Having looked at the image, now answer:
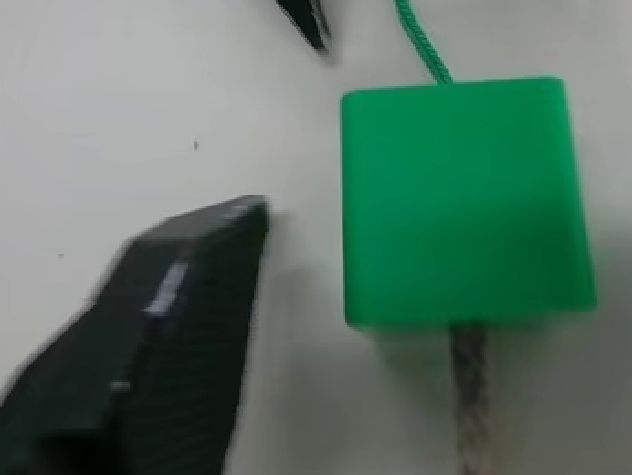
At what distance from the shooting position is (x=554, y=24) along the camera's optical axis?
0.108m

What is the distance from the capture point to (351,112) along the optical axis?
9.1 centimetres

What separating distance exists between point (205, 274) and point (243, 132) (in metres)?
0.041

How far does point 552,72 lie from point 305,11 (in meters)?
0.039

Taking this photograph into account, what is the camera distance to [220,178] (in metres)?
0.113

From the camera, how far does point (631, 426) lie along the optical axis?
0.093 metres

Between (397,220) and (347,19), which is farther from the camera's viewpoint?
(347,19)

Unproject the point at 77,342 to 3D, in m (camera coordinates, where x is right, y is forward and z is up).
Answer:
(-0.021, 0.068, -0.009)

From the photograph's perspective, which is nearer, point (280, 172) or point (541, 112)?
point (541, 112)

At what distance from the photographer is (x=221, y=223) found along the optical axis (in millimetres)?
87

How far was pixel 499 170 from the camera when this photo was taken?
85mm

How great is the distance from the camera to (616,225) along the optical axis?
0.100m

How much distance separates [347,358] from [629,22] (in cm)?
6.8

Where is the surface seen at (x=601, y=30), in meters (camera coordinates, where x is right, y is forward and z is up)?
(0.045, 0.106, 0.033)

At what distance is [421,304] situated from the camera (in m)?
0.084

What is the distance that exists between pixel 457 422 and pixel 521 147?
39 millimetres

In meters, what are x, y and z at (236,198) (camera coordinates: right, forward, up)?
(-0.011, 0.108, 0.006)

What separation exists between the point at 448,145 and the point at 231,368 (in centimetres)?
3.7

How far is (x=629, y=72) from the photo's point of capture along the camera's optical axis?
4.09 inches

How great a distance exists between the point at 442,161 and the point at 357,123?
0.012 metres
